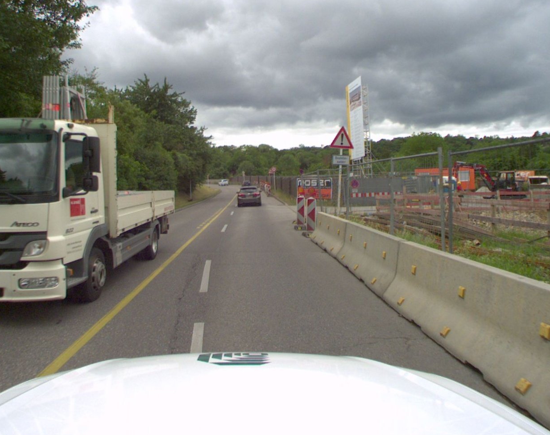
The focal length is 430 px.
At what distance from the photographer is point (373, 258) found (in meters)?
7.39

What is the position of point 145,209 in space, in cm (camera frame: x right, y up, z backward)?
(-254, 15, -813)

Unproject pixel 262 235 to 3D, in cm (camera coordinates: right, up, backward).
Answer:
(-52, -55, -1420)

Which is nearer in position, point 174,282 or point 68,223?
point 68,223

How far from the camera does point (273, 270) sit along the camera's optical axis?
26.9 ft

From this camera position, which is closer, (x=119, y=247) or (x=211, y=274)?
(x=119, y=247)

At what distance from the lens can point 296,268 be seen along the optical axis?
338 inches

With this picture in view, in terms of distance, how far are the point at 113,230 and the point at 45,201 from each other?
61.8 inches

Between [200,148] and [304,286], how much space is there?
38470 mm

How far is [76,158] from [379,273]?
4.66 metres

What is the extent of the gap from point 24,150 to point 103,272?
2.42 metres

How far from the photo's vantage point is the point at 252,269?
8.31 m

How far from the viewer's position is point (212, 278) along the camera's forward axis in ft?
24.4

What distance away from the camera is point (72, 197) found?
17.3ft

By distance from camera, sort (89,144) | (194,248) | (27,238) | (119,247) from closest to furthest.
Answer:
1. (27,238)
2. (89,144)
3. (119,247)
4. (194,248)

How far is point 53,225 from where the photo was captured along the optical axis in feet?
16.8

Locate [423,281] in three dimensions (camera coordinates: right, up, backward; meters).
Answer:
(1.69, -0.72, -5.36)

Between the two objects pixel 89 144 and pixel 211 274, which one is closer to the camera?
pixel 89 144

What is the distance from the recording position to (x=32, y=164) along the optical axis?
6.48 metres

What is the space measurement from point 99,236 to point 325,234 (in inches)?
268

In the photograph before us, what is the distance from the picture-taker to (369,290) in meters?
6.78

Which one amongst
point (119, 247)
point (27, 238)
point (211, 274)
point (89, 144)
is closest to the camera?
point (27, 238)

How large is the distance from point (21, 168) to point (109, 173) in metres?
2.04
